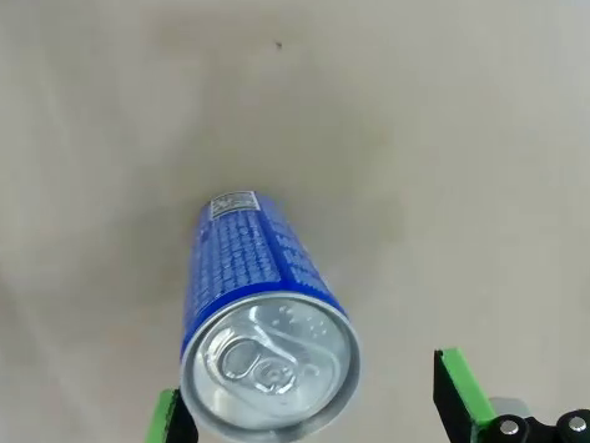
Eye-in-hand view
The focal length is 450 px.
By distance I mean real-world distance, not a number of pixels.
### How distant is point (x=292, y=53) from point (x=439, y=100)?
8.8 cm

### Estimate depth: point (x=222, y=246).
15.9 cm

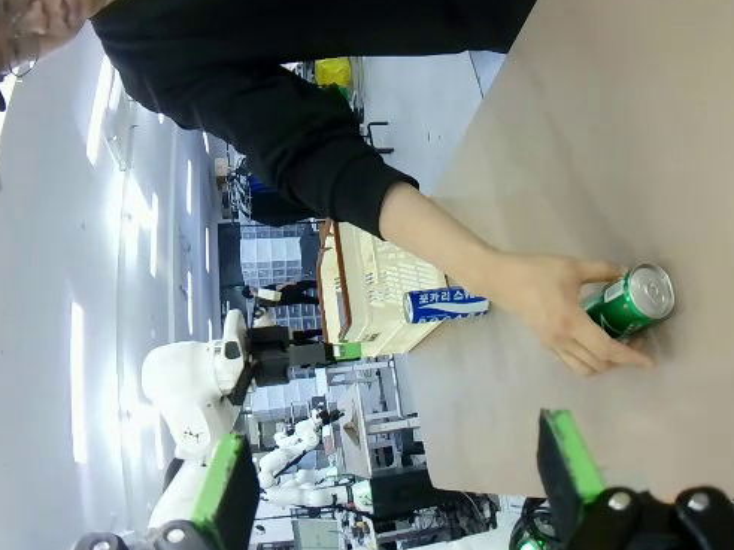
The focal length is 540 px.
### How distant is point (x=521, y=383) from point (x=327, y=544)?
346.4 cm

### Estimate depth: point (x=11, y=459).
238.9 cm

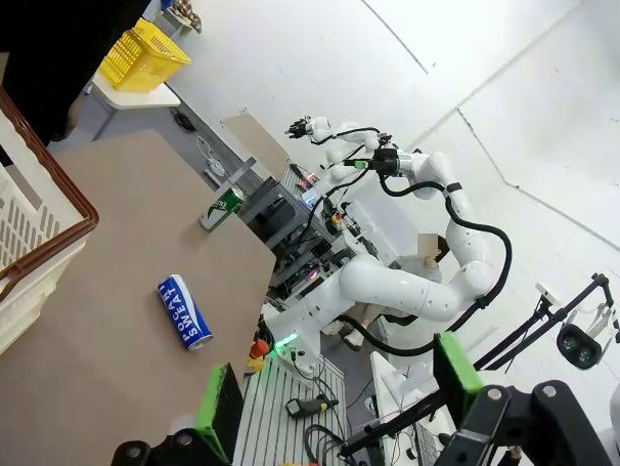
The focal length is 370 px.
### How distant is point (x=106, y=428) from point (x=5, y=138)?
37.2 cm

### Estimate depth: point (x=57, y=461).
28.8 cm

